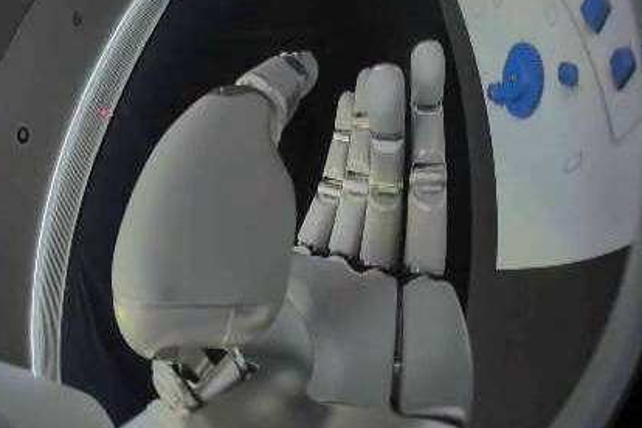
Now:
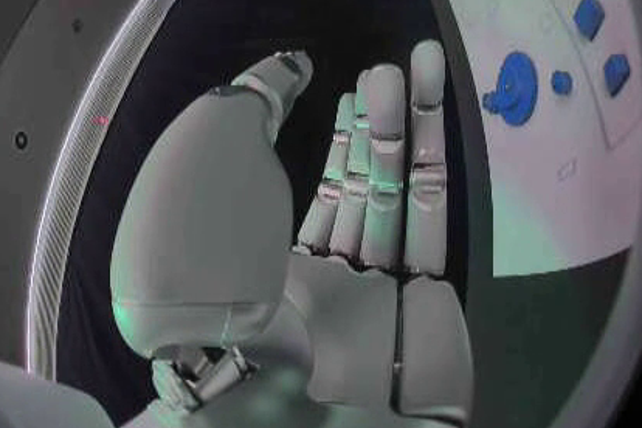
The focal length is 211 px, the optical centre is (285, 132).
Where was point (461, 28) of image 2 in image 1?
[466, 19]
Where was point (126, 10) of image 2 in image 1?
[126, 2]
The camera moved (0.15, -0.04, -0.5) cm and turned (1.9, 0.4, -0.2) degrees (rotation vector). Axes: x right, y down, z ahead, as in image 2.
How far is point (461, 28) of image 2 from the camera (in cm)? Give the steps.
Same point in image 1: (466, 19)
Lens distortion: too large to triangulate
Depth ≈ 26.4 cm
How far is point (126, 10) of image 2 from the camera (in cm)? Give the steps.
Same point in image 1: (126, 2)
Lens distortion: too large to triangulate
Depth ≈ 122.8 cm
